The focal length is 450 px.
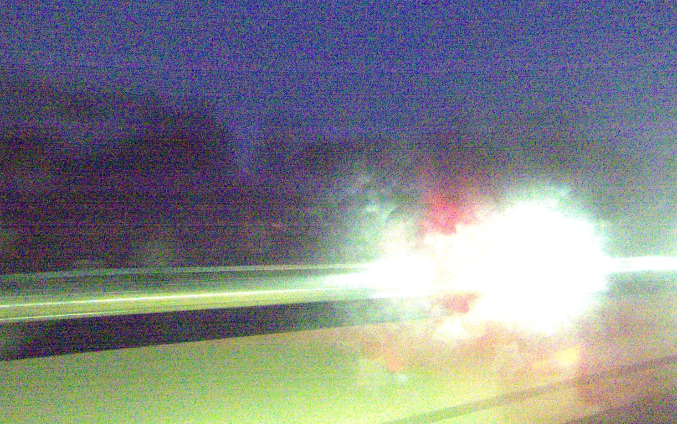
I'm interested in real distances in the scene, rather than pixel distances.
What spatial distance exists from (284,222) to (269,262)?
29.7 feet

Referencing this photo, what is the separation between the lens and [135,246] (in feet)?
100

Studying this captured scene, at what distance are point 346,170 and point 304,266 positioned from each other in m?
14.5

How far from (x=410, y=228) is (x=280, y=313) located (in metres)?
40.3

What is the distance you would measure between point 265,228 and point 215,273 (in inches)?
367

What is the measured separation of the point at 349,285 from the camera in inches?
790

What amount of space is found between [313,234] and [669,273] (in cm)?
3118

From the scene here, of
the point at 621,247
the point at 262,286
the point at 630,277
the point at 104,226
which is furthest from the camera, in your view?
the point at 621,247

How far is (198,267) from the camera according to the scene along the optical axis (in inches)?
1102

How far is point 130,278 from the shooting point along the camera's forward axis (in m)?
26.4

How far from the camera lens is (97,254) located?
29.1 m

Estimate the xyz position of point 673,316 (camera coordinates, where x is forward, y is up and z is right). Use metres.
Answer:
(4.56, -1.08, 3.61)

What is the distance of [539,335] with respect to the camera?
360 centimetres

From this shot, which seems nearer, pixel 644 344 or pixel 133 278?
pixel 644 344

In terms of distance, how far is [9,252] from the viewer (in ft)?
87.7

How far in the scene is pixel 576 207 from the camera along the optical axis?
6264 centimetres

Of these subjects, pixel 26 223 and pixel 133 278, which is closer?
pixel 133 278

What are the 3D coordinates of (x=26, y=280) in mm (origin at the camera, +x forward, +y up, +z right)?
(24163, -3411, -16022)

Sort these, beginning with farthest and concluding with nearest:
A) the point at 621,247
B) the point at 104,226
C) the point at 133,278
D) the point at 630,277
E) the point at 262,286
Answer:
the point at 621,247, the point at 104,226, the point at 133,278, the point at 262,286, the point at 630,277

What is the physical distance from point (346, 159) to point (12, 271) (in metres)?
28.2

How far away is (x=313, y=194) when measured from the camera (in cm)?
4354

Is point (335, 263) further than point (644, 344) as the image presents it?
Yes

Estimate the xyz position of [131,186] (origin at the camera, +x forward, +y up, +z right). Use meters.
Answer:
(41.25, 2.08, -18.22)
